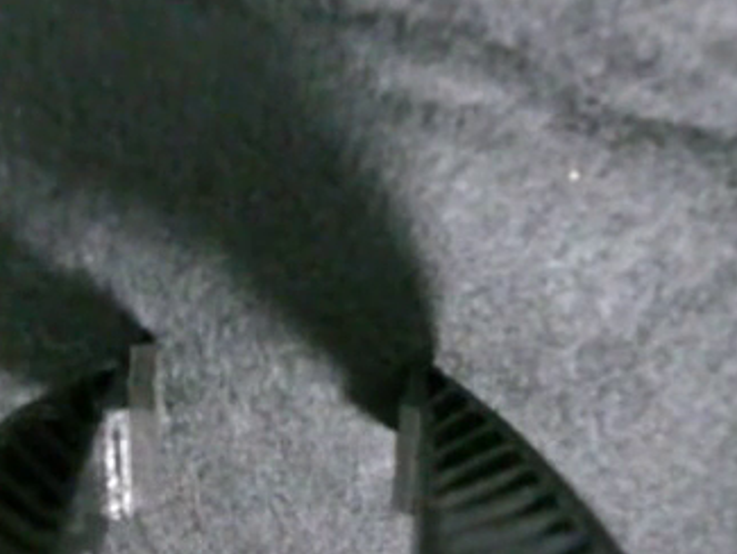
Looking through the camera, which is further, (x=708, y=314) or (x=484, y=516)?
(x=708, y=314)

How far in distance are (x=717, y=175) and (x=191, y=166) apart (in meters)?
0.058

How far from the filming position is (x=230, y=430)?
0.431ft

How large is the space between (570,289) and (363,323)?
0.96 inches

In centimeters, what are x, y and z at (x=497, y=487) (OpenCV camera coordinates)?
(1.3, 2.1, 10.5)

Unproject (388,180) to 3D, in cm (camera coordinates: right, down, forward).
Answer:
(0.2, -1.1, 11.5)

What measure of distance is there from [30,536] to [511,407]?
0.064 meters

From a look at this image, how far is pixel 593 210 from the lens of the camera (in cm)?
12.0

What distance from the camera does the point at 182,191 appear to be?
11.4 centimetres

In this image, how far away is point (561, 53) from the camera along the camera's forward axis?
10.8 centimetres

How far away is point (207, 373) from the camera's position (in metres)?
0.127

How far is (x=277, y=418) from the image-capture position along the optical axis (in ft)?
0.430

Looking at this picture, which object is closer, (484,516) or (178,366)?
(484,516)

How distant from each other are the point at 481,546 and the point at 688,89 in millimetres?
52

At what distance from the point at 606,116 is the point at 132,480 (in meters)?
0.067

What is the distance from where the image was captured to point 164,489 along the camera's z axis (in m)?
0.136

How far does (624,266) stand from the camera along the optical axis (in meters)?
0.124

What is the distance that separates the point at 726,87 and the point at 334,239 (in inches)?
1.73

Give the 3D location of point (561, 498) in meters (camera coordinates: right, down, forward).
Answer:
(0.018, 0.021, 0.103)

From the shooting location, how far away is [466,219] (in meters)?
0.119

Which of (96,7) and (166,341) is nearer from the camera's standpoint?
(96,7)
